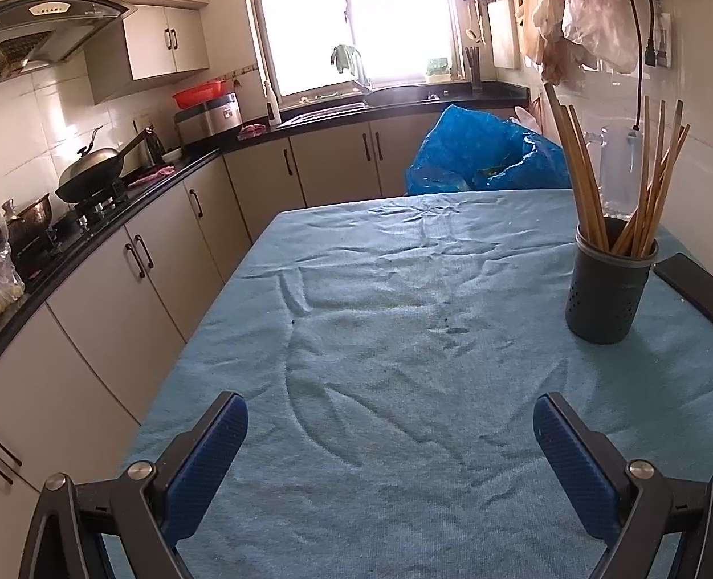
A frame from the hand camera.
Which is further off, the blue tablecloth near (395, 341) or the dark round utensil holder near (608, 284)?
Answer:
blue tablecloth
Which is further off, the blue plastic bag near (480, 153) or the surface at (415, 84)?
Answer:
surface at (415, 84)
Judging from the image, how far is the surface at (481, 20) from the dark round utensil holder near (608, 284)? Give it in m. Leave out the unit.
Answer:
1.621
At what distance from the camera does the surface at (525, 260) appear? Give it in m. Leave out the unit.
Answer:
0.404
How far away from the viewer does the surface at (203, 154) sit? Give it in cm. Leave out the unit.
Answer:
144.3
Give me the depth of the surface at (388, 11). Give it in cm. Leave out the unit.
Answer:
154.3
